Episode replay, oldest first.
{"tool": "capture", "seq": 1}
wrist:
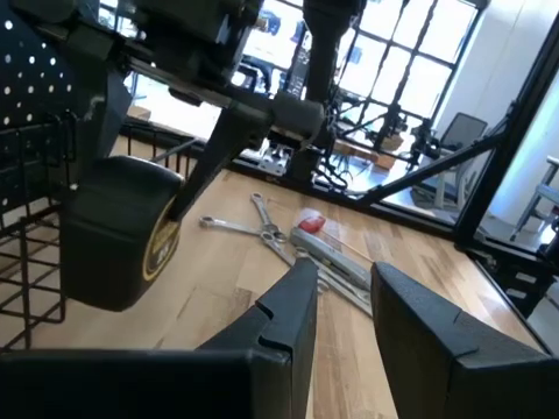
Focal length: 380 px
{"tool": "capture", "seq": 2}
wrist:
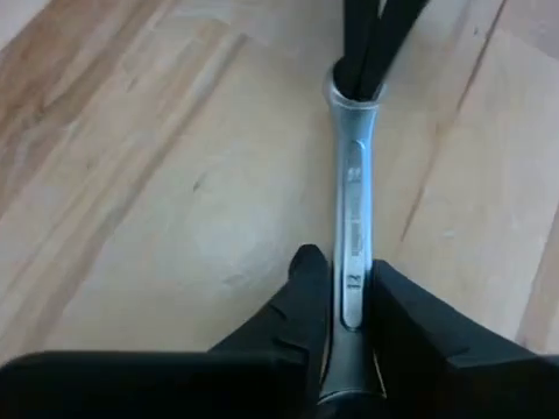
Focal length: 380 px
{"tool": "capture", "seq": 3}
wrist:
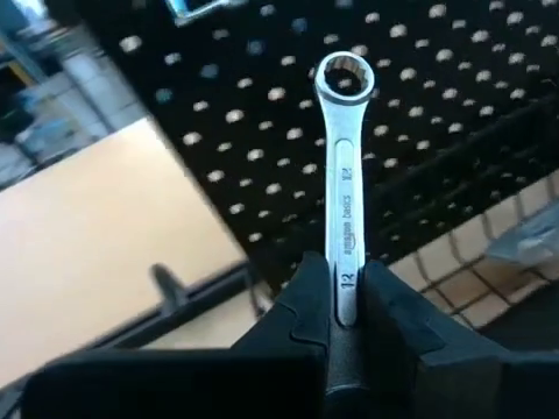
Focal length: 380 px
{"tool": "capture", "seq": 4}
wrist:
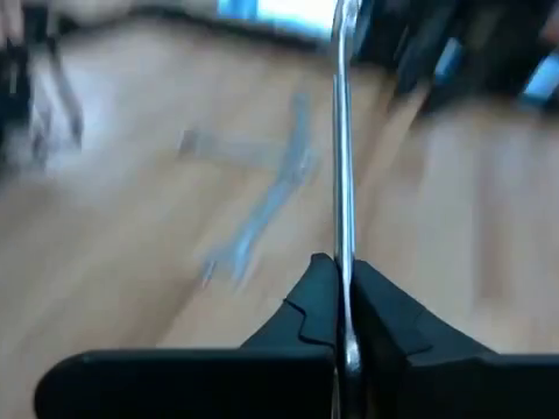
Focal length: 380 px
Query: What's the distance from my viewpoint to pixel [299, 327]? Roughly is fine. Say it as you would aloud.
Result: seven centimetres
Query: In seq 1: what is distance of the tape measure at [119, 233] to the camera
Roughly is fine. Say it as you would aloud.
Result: twenty-one centimetres
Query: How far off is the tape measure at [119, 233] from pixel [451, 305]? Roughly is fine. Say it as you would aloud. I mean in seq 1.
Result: nineteen centimetres
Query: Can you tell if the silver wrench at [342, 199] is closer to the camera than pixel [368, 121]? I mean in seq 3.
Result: yes
